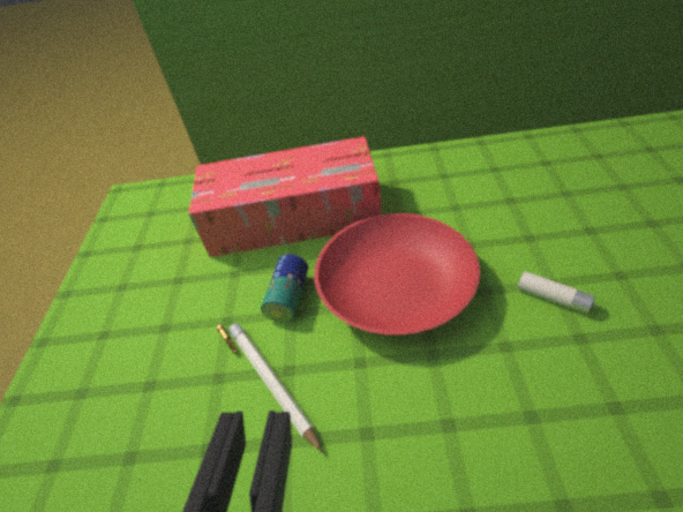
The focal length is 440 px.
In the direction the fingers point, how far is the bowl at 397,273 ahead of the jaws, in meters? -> 0.246 meters more.
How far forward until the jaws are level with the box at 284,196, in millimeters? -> Roughly 276 millimeters ahead of the tips.
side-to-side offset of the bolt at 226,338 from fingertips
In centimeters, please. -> About 6.7 centimeters left, I think.
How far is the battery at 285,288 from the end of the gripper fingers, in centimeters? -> The gap is 22.8 centimeters.
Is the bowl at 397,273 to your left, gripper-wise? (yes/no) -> no
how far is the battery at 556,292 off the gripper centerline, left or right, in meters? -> 0.175 meters right, roughly.
